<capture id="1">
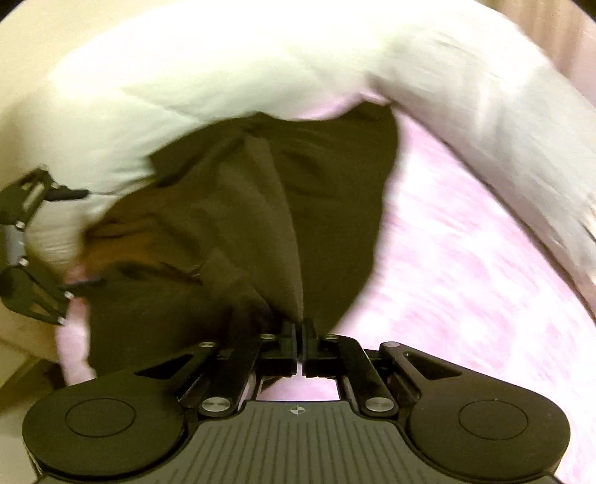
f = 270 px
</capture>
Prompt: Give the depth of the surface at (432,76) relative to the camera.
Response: 13.6 in

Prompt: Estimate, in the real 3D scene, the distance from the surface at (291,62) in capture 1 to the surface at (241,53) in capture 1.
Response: 3.7 in

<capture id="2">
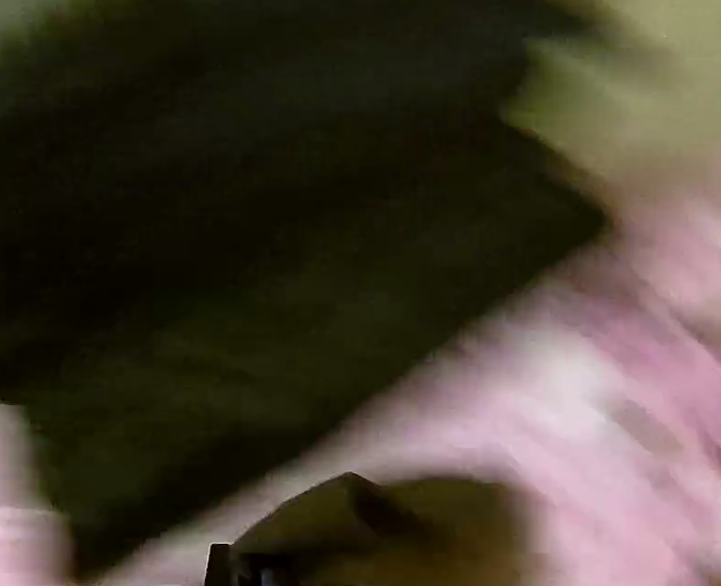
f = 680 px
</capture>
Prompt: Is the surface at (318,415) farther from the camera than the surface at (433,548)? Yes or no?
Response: Yes

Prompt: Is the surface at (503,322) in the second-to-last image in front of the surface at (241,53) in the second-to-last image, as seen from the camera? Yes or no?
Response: Yes

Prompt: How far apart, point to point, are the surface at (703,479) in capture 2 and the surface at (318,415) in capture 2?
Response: 6.3 in

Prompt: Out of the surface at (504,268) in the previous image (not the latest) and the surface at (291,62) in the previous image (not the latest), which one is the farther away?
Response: The surface at (291,62) in the previous image (not the latest)

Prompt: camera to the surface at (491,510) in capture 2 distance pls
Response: 9.5 in

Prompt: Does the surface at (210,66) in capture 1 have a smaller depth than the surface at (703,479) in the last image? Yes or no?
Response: No

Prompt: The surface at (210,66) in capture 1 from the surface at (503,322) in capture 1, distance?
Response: 19.2 in

